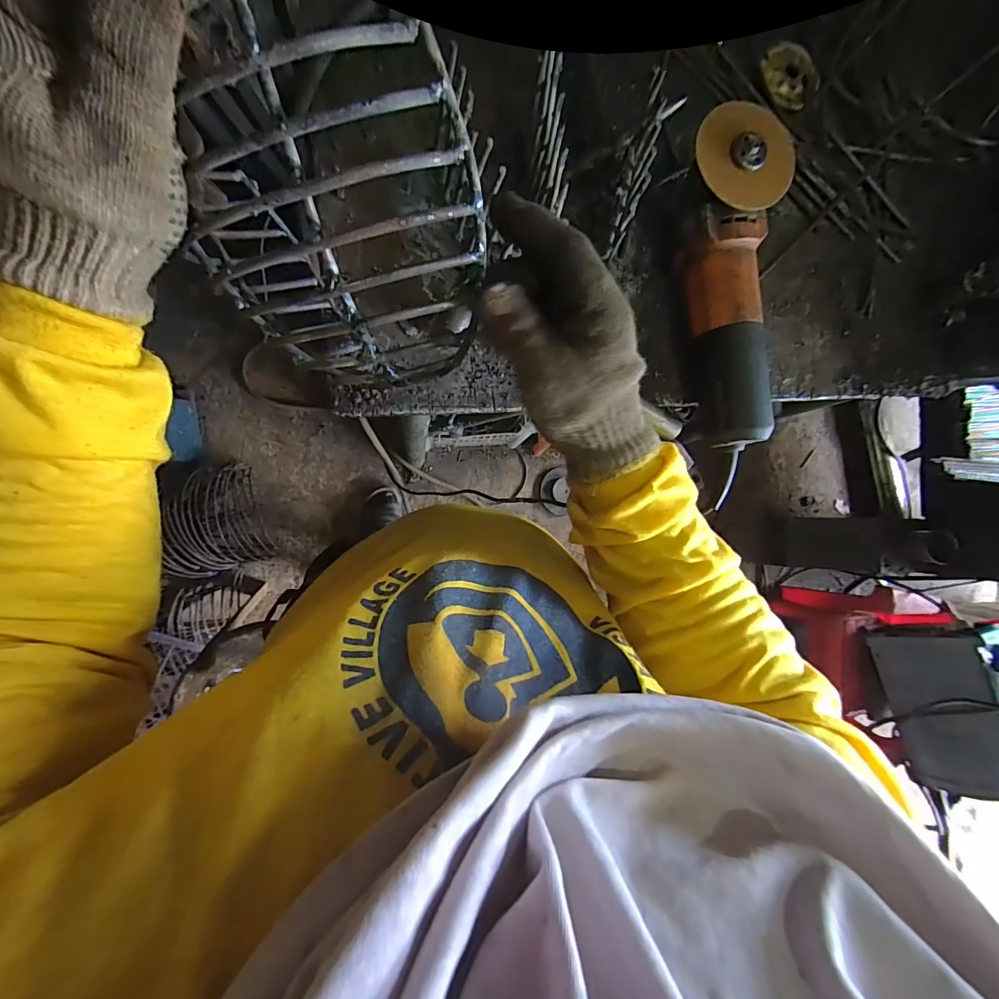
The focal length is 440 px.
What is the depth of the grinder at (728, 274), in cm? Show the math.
Endpoints: (743, 100), (715, 446)
Actual span: about 31.6 cm
Span in pixels = sqrt((743 - 715)^2 + (446 - 100)^2) = 347 px
Distance = focal length * actual span / span in pixels = 440 * 31.6 / 347 = 40.1 cm
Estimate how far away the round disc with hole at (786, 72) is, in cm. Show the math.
Endpoints: (789, 41), (789, 113)
Actual span: about 7.7 cm
Span in pixels = 113 - 41 = 72 px
Distance = focal length * actual span / span in pixels = 440 * 7.7 / 72 = 47.1 cm
